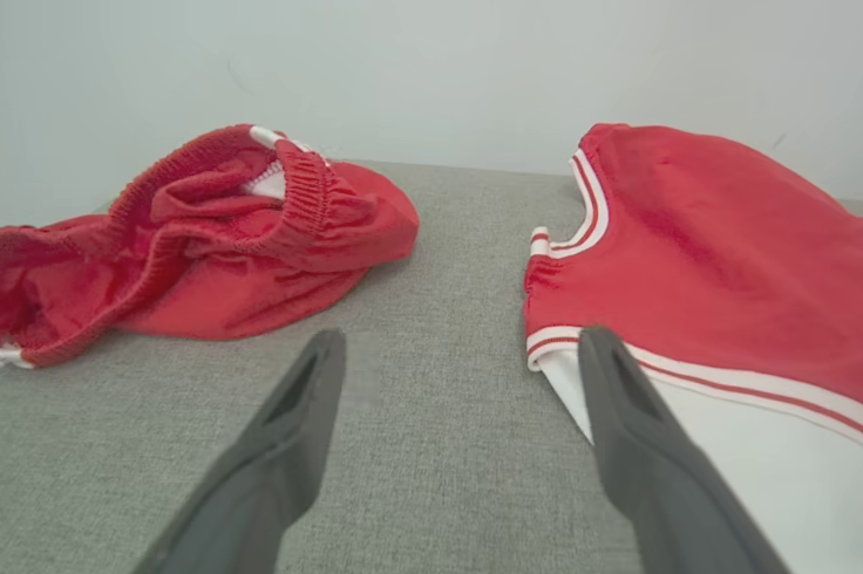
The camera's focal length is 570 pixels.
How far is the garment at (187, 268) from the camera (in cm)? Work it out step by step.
True size ≈ 8.2 cm
Edge pixels: (147, 169), (217, 339)
Apparent size = √((217 − 147)² + (339 − 169)²) = 184 px
Distance from the camera = focal length × true size ÷ apparent size = 570 × 8.2 ÷ 184 = 25.4 cm
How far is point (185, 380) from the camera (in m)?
0.250
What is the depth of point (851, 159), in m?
0.602
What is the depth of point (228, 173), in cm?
25.8
